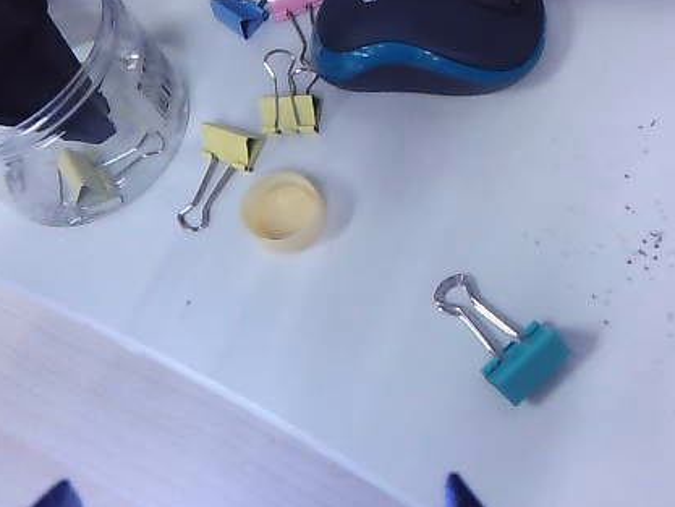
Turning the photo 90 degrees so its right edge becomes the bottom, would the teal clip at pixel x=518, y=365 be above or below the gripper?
Below

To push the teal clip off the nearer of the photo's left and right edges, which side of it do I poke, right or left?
Left

